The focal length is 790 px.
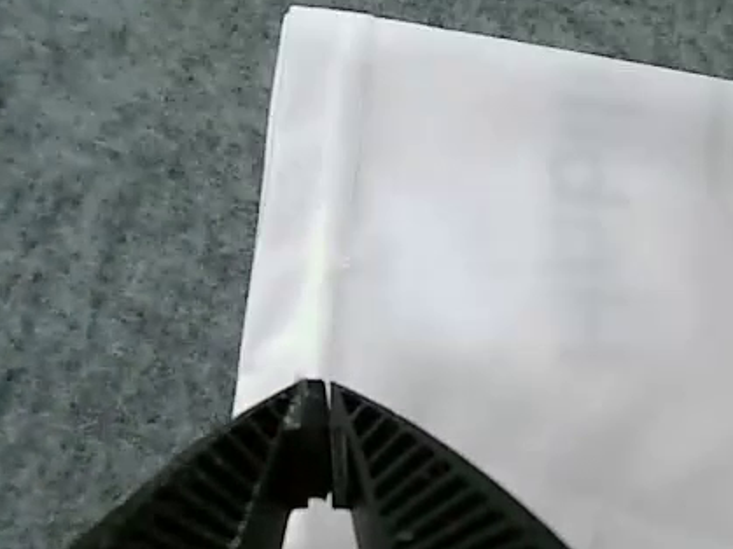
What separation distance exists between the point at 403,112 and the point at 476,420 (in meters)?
0.069

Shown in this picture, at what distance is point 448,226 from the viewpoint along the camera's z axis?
0.174 meters

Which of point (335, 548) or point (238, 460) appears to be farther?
point (335, 548)

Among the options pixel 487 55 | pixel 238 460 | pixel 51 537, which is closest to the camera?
pixel 238 460

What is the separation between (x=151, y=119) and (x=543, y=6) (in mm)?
95

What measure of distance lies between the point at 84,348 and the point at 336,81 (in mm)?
79

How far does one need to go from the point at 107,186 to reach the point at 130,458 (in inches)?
2.25

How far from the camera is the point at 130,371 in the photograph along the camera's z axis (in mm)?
162

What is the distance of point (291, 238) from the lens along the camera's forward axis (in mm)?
170

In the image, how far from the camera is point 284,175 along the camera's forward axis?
0.173m

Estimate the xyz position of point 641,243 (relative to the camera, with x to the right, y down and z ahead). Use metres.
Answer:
(0.061, -0.007, 0.177)

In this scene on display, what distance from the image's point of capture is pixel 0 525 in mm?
154

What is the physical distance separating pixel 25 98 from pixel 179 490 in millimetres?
110

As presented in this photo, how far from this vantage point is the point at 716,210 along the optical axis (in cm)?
18.0

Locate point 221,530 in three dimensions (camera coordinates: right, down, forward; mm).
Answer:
(-17, 30, 95)

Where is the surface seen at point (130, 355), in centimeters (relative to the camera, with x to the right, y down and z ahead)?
(-4.8, 1.7, 16.3)

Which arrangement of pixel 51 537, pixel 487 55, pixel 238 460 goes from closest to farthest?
1. pixel 238 460
2. pixel 51 537
3. pixel 487 55

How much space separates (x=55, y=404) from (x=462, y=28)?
0.122 meters

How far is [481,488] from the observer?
0.099m

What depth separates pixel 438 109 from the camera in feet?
0.586

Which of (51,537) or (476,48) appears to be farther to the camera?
(476,48)

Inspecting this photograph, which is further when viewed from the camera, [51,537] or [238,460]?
[51,537]

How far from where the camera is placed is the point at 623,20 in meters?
0.190
